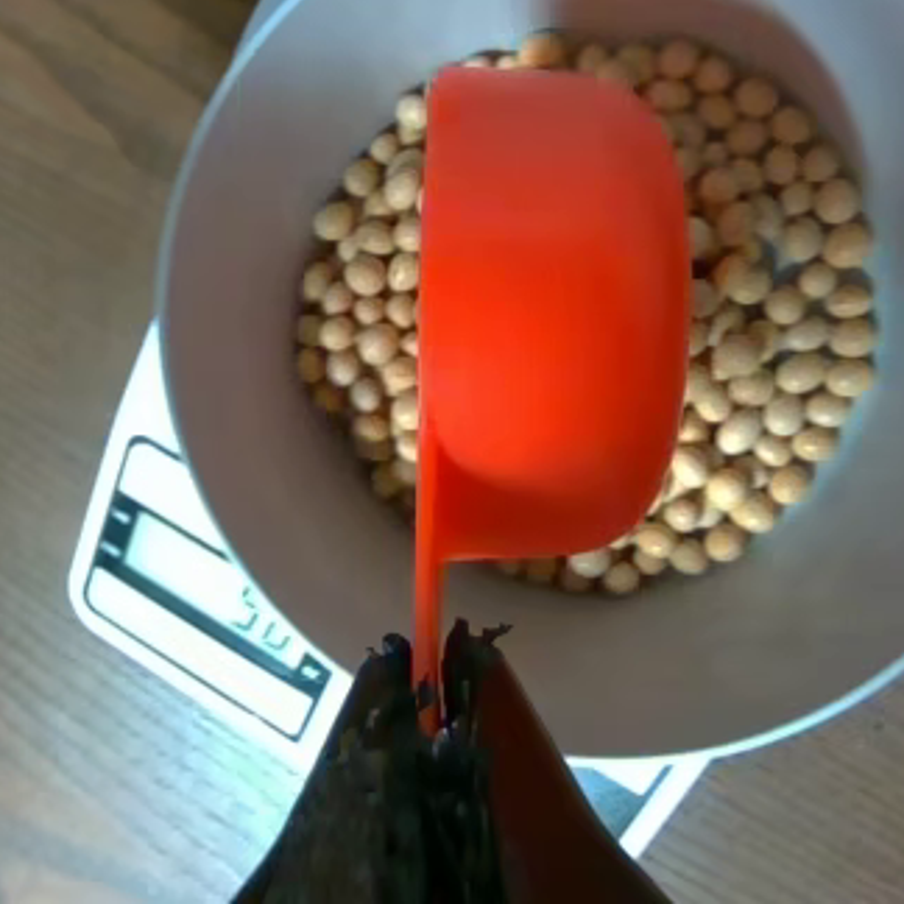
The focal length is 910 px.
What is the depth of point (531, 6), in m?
0.139
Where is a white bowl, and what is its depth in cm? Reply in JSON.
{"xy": [715, 662], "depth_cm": 13.4}
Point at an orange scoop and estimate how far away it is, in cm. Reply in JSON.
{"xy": [556, 244], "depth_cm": 9.4}
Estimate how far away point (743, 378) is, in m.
0.148
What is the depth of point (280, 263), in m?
0.155
